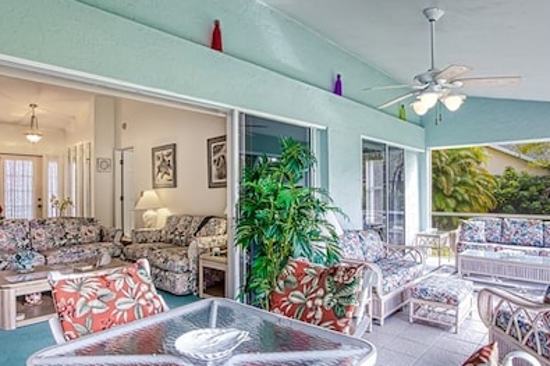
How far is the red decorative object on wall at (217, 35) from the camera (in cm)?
323.8
